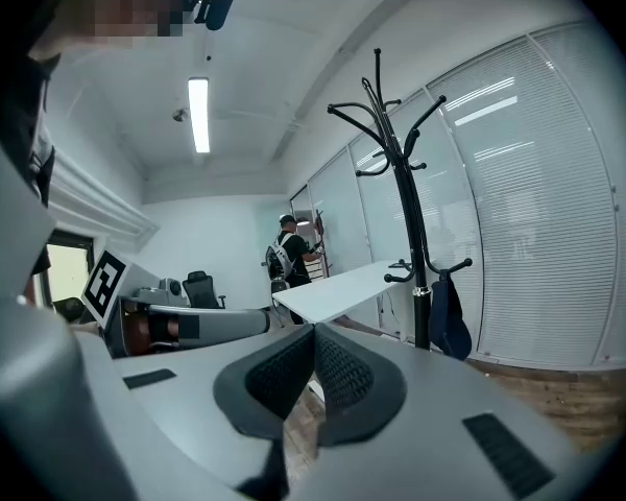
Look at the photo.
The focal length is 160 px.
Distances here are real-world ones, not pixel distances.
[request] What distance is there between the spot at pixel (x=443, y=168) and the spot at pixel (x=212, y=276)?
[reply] 3.46 meters
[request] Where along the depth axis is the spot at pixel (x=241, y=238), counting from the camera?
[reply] 2.91 meters
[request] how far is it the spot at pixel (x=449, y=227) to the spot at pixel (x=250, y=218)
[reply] 3.11 meters
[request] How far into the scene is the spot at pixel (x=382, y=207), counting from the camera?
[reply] 1.49 meters
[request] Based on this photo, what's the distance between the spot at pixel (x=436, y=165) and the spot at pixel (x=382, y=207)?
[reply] 0.64 meters
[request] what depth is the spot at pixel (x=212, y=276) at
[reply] 2.58 meters
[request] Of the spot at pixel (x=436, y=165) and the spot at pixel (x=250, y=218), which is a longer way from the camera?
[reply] the spot at pixel (x=250, y=218)
